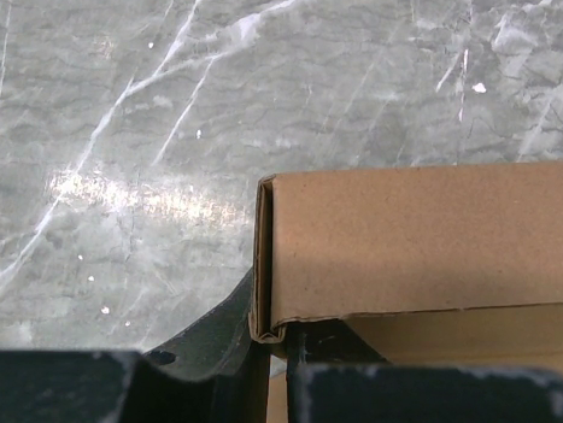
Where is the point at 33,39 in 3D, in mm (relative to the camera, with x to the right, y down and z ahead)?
(-117, -81, 227)

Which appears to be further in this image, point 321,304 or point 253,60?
point 253,60

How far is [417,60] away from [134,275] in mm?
172

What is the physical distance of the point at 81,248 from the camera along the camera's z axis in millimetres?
213

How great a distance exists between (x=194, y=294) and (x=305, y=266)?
0.126 meters

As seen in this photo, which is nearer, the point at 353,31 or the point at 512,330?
the point at 512,330

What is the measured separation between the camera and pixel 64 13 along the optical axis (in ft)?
0.756

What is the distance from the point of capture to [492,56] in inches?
9.46

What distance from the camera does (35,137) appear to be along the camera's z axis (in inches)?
8.65

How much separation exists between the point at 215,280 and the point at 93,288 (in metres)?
0.053

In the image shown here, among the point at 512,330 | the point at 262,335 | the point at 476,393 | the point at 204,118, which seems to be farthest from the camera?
the point at 204,118

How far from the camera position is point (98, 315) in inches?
8.21

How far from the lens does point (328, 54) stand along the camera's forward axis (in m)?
0.235

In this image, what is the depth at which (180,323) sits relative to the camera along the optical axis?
0.689ft

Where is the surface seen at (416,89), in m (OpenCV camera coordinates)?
(0.068, -0.061, 0.234)

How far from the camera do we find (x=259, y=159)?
22.4 centimetres

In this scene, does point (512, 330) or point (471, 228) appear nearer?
point (471, 228)

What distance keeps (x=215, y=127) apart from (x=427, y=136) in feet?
0.339

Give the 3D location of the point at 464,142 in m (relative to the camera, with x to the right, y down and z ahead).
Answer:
(0.091, -0.034, 0.231)

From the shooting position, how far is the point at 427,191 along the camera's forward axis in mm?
102

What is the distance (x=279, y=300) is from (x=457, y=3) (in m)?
0.217

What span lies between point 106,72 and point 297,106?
0.091 meters

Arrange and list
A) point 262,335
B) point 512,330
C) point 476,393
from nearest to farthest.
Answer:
point 476,393 → point 262,335 → point 512,330
